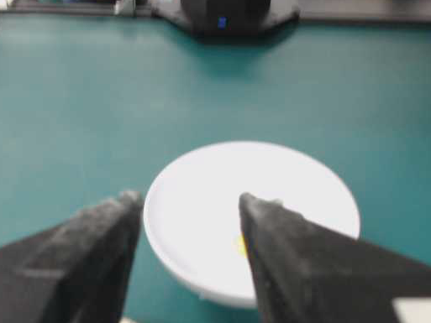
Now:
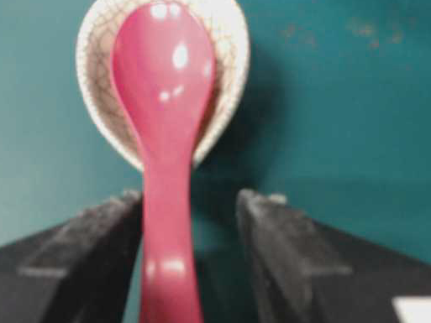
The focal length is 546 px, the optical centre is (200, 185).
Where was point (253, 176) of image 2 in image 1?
out of view
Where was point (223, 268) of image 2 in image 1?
out of view
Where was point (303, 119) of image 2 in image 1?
out of view
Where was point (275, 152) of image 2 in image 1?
out of view
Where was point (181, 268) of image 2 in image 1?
out of view
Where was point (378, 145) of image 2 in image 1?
out of view
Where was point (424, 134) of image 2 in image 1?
out of view
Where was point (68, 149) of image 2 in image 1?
out of view
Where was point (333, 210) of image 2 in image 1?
out of view
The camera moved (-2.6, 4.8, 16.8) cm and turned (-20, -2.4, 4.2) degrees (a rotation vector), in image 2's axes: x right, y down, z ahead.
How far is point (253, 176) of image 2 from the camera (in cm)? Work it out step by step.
Match in image 1: out of view, so can't triangulate
Depth by eye: about 20.2 cm
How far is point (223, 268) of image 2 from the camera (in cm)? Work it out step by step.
Match in image 1: out of view, so can't triangulate
Depth by eye: about 18.7 cm
